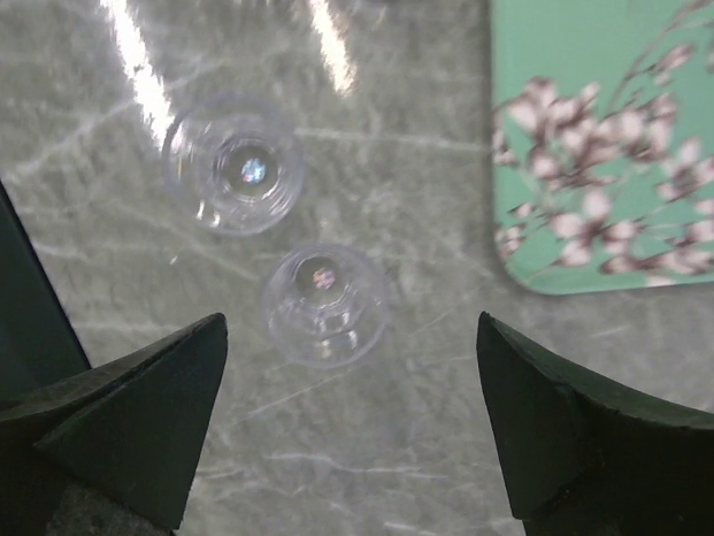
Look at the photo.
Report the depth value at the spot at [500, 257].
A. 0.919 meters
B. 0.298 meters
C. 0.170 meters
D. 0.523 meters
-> B. 0.298 meters
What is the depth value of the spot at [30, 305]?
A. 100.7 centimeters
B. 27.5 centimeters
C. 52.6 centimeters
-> B. 27.5 centimeters
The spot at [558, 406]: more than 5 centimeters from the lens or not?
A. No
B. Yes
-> B. Yes
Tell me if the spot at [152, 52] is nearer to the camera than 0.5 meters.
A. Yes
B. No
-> A. Yes
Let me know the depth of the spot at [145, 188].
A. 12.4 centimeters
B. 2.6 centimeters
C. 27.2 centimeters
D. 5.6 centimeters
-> C. 27.2 centimeters
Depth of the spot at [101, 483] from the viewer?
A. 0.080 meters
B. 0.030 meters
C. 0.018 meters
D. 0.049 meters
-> A. 0.080 meters
